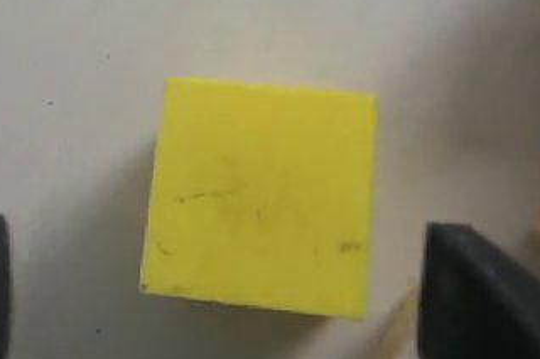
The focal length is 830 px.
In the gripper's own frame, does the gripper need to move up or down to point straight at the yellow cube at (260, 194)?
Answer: down
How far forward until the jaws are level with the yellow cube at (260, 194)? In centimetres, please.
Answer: about 9.5 centimetres
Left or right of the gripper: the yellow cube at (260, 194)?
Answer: right
